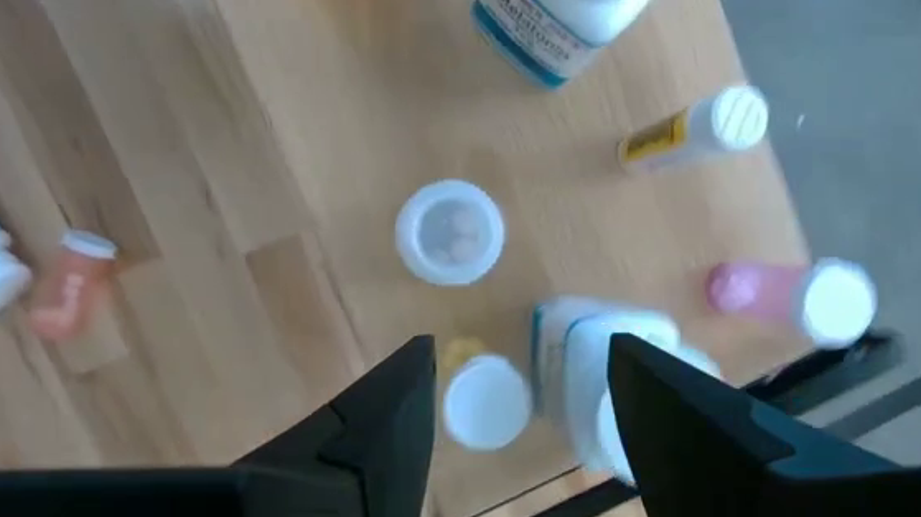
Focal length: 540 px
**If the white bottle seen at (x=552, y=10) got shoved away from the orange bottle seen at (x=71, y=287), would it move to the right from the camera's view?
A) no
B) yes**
B) yes

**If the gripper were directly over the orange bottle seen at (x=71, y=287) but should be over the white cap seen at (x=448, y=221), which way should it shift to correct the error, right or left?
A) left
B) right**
B) right

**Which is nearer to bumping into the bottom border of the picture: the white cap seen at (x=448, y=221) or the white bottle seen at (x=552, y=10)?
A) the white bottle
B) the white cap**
B) the white cap

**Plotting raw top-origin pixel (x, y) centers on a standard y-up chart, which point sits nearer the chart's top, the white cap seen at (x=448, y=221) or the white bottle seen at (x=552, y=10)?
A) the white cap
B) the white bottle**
A) the white cap

